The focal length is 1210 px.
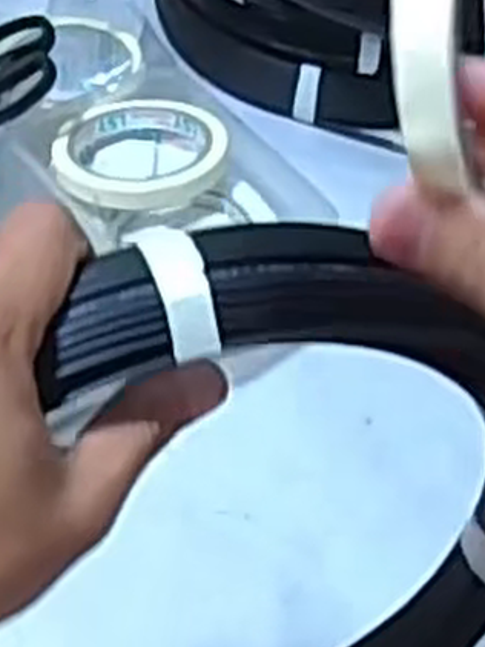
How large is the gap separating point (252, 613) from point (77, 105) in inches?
12.77

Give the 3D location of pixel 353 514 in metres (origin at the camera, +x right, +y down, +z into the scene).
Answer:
(0.056, 0.097, 0.612)

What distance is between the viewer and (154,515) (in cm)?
60.2

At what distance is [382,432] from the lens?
0.651 metres

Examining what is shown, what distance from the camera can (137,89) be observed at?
2.496 feet

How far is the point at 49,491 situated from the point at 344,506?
333mm

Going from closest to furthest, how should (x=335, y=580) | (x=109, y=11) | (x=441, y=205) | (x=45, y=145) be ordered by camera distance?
(x=441, y=205) < (x=335, y=580) < (x=45, y=145) < (x=109, y=11)

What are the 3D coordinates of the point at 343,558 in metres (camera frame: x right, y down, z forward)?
(0.050, 0.116, 0.593)

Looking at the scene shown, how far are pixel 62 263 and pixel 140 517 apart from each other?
0.307 meters

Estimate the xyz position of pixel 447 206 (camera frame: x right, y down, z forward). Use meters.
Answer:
(0.047, -0.027, 0.287)

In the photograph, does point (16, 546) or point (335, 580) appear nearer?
point (16, 546)

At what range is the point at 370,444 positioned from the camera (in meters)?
0.645

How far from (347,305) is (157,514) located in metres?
0.287

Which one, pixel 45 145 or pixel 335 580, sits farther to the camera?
pixel 45 145

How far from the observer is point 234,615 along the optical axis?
572 mm

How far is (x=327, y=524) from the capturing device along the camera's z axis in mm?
607

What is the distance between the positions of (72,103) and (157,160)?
0.060 meters

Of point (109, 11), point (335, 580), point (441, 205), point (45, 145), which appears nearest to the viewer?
point (441, 205)

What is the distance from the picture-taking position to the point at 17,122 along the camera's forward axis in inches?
27.40

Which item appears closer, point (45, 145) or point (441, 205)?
point (441, 205)

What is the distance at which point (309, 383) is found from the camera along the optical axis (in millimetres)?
674

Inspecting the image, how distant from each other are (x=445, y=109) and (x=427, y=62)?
0.036 feet

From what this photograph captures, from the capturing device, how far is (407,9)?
0.894 feet
